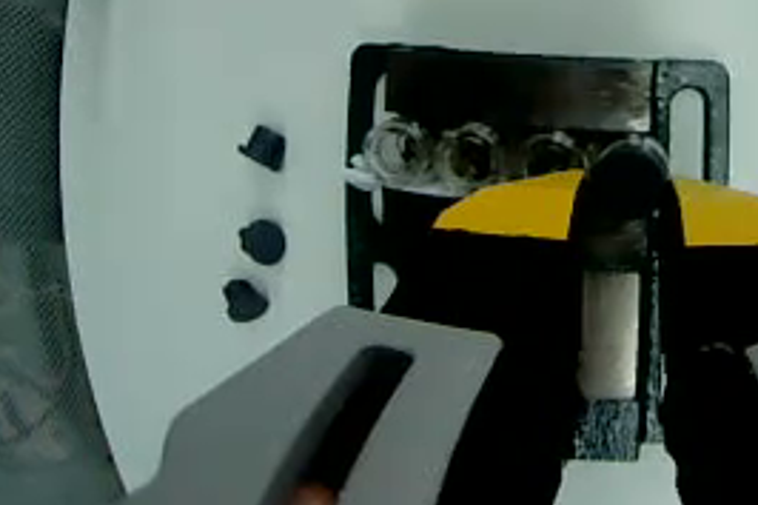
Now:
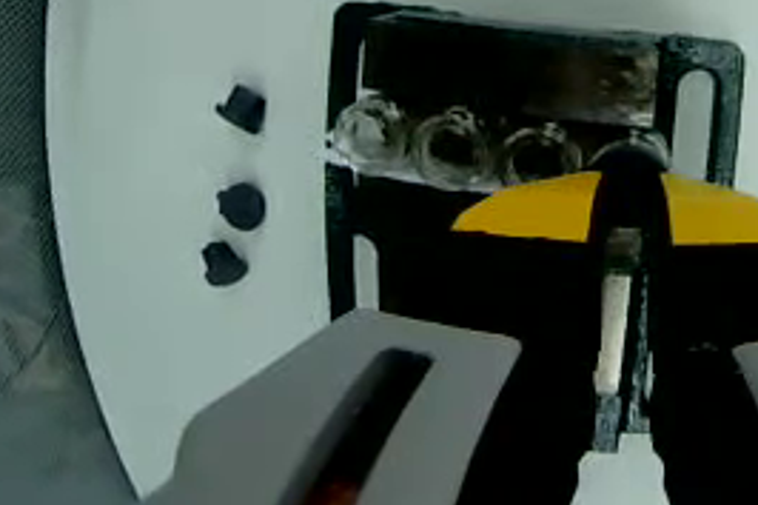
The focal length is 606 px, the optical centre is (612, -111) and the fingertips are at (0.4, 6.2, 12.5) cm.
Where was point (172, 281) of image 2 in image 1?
[193, 316]
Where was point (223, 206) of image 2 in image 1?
[244, 243]
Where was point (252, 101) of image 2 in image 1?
[273, 140]
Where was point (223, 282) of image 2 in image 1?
[245, 317]
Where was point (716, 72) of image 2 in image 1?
[704, 90]
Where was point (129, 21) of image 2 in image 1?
[147, 68]
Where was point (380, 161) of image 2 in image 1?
[404, 176]
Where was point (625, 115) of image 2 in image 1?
[624, 122]
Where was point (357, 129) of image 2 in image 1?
[381, 149]
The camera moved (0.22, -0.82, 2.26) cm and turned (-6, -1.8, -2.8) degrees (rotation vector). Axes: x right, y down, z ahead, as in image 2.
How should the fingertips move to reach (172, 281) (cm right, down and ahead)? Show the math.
In image 1: (193, 316)
Lens distortion: too large to triangulate
Depth: about 16.9 cm
Right of the camera: about -19.2 cm
Down from the camera: about 17.1 cm
Offset = (right, down, depth) - fingertips = (-19.2, 17.1, 16.9) - (0.4, 6.2, 12.5) = (-19.6, 10.9, 4.4) cm
Is that point where the fingertips would close? no
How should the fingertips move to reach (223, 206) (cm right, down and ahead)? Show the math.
In image 1: (244, 243)
Lens distortion: significant, but it mostly cancels in the depth
With the camera's turn undone = (244, 243) rotated by (6, 1.8, 2.8) degrees = (273, 141)
Disparity in y = 141 - 206 = -65 px
Pixels from centre = 141 - (-111) = 252 px
Depth = (focal length * move down - pixels from centre * move ahead) / disparity = (606 * (-0.82) - 252 * 2.26) / (-65) = (-496.92 - 569.52) / (-65) = -1066.44 / (-65) = 16.4 cm
Right of the camera: about -14.1 cm
Down from the camera: about 11.5 cm
Offset = (right, down, depth) - fingertips = (-14.1, 11.5, 16.4) - (0.4, 6.2, 12.5) = (-14.5, 5.3, 3.9) cm
Is that point where the fingertips would close? no
